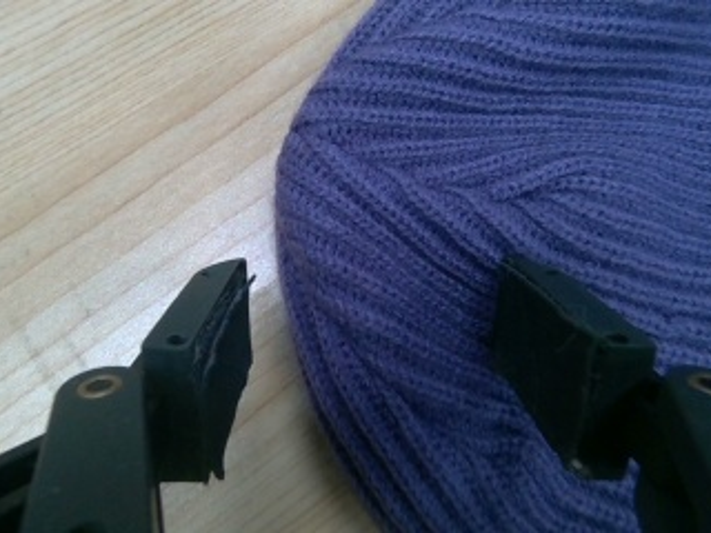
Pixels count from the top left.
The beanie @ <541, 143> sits 0.11 metres from the camera.
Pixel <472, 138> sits 0.11 metres from the camera.
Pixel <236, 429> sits 0.12 metres from the camera.
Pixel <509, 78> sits 0.11 metres from the camera.
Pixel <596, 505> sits 0.10 metres from the camera.
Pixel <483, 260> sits 0.10 metres from the camera.
